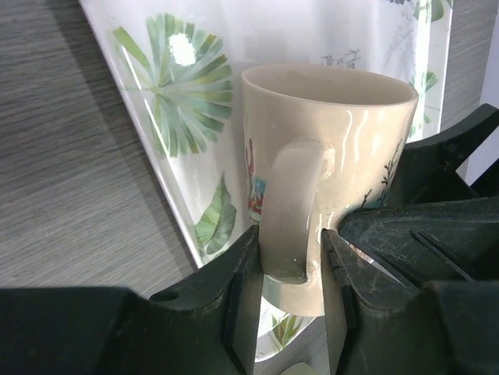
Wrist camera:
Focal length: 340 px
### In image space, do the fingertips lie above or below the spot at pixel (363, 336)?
above

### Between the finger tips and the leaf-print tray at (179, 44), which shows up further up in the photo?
the leaf-print tray at (179, 44)

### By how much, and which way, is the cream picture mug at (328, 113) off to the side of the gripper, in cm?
right: 1.5 cm

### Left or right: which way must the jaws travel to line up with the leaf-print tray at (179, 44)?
left

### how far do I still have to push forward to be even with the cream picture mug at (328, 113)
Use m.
0.028 m

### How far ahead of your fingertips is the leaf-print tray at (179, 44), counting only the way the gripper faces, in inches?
3.1 in

